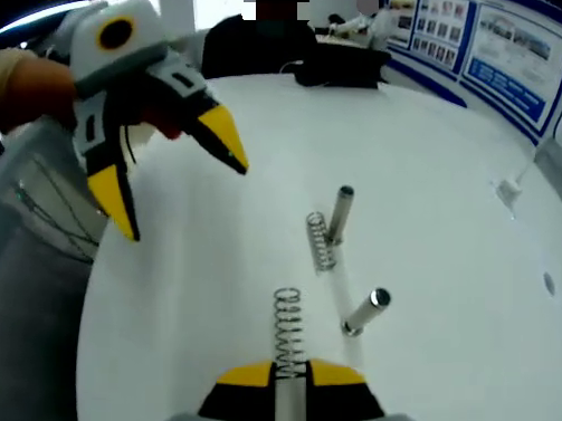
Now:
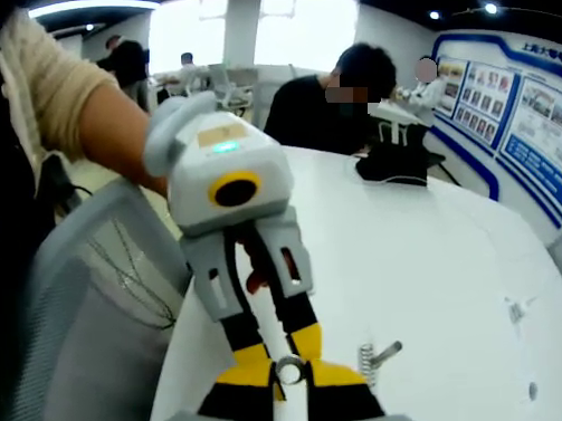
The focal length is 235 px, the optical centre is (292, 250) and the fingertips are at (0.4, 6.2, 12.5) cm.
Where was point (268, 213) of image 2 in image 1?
[154, 59]
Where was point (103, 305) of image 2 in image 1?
[27, 240]
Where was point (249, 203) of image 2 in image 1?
[131, 44]
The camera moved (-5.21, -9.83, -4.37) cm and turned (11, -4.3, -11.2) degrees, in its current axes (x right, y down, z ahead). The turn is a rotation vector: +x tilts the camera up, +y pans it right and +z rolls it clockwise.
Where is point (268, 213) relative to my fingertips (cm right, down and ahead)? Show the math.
Match in image 1: (154, 59)
Lens distortion: too large to triangulate
Depth ≈ 15.9 cm
Right of the camera = (x - centre x) · depth / focal length = (268 - 292) · 15.9 / 235 = -1.6 cm
Down from the camera = (y - centre y) · depth / focal length = (213 - 250) · 15.9 / 235 = -2.5 cm
Offset = (right, down, depth) - fingertips = (-1.6, -2.5, 15.9) - (0.4, 6.2, 12.5) = (-2.0, -8.7, 3.4) cm
Would the fingertips close on that exact spot? no
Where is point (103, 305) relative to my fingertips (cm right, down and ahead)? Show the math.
Match in image 1: (27, 240)
Lens distortion: too large to triangulate
Depth ≈ 20.1 cm
Right of the camera ≈ -21.7 cm
Down from the camera ≈ 6.3 cm
Offset = (right, down, depth) - fingertips = (-21.7, 6.3, 20.1) - (0.4, 6.2, 12.5) = (-22.1, 0.1, 7.6) cm
Would the fingertips close on that exact spot? no
